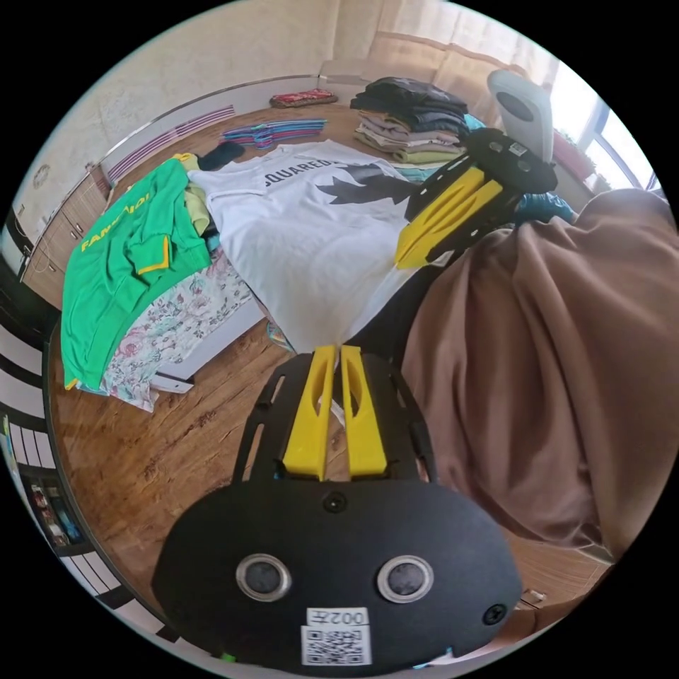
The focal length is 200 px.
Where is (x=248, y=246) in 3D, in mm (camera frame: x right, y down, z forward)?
(-226, -236, 411)

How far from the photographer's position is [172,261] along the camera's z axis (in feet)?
1.322

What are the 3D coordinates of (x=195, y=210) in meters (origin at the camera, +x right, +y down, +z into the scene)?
(-0.410, -0.374, 0.384)

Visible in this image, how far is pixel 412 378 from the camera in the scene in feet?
0.690

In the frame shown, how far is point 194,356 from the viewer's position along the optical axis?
862 millimetres

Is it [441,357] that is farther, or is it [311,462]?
[441,357]

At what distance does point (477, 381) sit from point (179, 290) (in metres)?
0.761

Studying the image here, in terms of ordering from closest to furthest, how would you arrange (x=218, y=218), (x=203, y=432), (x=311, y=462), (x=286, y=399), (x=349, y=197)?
(x=311, y=462) < (x=286, y=399) < (x=218, y=218) < (x=349, y=197) < (x=203, y=432)

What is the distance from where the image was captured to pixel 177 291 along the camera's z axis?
0.491 meters

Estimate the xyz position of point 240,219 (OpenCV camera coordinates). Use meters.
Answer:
(-0.275, -0.338, 0.432)

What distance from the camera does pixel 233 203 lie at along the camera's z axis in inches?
16.74

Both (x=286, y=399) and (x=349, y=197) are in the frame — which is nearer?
(x=286, y=399)

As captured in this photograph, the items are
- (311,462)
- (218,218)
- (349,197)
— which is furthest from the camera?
(349,197)

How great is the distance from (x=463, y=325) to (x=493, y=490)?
7.31 inches

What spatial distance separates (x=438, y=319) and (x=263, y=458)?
21.3cm

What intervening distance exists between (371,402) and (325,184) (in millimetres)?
713

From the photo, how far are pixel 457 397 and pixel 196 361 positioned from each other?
3.854ft

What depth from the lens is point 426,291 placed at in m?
0.249

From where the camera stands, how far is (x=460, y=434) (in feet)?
0.579

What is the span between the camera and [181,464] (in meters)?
0.859

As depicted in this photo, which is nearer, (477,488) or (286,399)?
(286,399)

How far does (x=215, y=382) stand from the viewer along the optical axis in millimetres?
1047

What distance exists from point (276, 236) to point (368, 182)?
422mm
